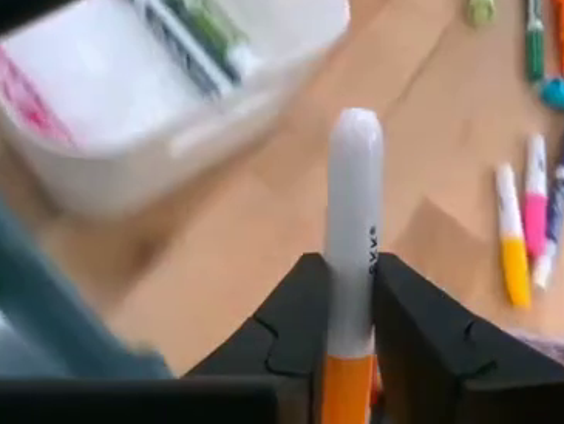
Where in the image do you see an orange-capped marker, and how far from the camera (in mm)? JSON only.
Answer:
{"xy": [349, 203], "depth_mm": 96}

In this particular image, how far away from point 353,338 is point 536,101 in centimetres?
30.8

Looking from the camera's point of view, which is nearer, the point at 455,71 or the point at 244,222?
the point at 244,222

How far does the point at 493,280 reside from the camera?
0.267m

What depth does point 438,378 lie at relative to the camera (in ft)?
0.221

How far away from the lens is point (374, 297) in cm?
9.8

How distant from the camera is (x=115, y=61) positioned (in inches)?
9.85

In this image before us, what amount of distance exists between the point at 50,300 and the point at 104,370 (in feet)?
0.104

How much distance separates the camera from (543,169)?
0.300 m

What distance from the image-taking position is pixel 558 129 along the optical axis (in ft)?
1.095

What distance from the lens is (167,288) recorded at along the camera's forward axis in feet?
0.711

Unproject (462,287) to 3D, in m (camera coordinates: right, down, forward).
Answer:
(0.095, 0.039, 0.260)

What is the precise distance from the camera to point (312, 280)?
0.091 metres

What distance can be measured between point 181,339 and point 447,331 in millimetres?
158

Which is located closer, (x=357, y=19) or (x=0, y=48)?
(x=0, y=48)

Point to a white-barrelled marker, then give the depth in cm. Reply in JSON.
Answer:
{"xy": [349, 234], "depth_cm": 9.7}

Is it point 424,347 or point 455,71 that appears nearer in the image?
point 424,347

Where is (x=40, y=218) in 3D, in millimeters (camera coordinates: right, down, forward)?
(-100, 3, 213)

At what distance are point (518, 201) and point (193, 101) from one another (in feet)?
0.648
